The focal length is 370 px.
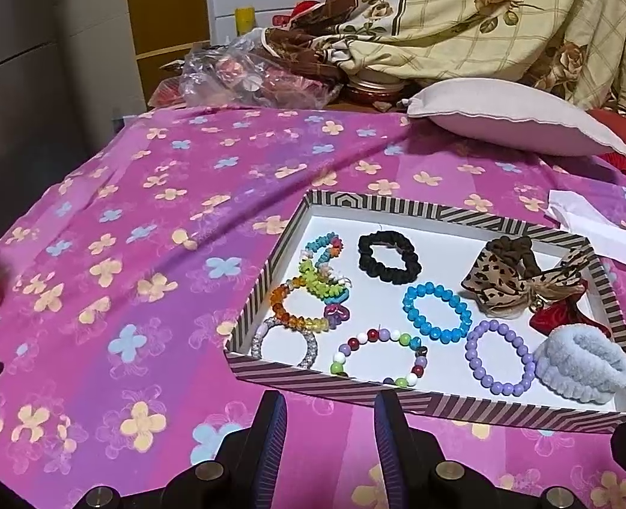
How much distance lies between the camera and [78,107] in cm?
137.2

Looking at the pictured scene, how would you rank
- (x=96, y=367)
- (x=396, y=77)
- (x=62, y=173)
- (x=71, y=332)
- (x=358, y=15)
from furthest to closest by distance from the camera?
(x=62, y=173) → (x=358, y=15) → (x=396, y=77) → (x=71, y=332) → (x=96, y=367)

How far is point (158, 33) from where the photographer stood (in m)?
1.129

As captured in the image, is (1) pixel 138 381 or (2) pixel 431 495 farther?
(1) pixel 138 381

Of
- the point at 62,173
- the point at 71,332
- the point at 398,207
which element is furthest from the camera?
the point at 62,173

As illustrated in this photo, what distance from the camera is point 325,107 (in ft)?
2.842

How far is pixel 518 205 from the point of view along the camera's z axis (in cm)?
46.0

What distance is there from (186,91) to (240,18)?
442 millimetres

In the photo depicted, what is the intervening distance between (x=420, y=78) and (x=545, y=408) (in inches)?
32.70

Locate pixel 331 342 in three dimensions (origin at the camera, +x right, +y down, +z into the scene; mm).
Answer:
(15, 72, 296)

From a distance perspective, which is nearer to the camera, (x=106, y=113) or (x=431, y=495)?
(x=431, y=495)

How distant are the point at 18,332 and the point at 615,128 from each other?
1.193 meters

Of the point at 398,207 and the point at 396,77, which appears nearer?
the point at 398,207

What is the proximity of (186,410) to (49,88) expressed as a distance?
4.503 ft

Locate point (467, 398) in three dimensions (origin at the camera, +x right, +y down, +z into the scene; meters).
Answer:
(0.099, 0.090, 0.208)

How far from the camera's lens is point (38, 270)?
40.5 centimetres

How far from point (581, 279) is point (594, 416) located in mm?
189

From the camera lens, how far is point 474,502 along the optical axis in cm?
5.7

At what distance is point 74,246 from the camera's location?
439 millimetres

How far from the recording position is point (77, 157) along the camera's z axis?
127.6 centimetres

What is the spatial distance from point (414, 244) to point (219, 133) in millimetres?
472

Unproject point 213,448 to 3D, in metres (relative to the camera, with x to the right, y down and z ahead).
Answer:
(-0.073, 0.135, 0.229)

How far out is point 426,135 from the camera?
2.077 feet
